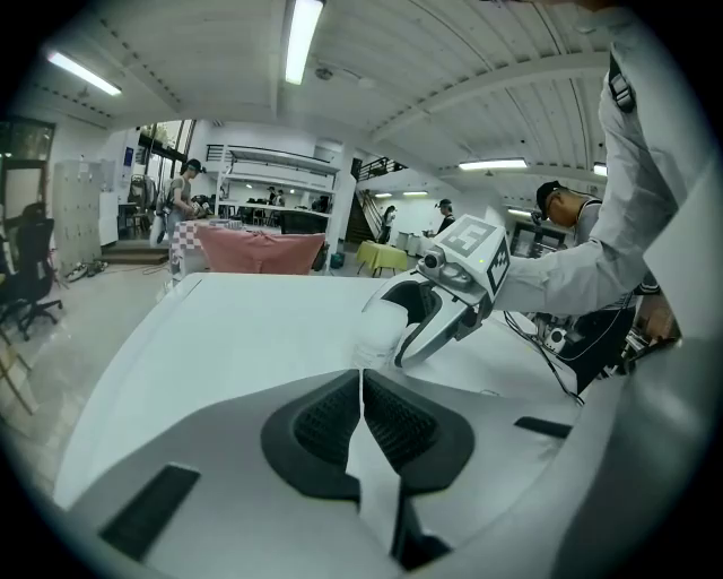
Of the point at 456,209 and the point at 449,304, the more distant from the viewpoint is the point at 456,209.
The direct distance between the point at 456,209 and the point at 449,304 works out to 19 feet.
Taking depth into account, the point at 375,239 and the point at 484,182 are 12 feet apart.
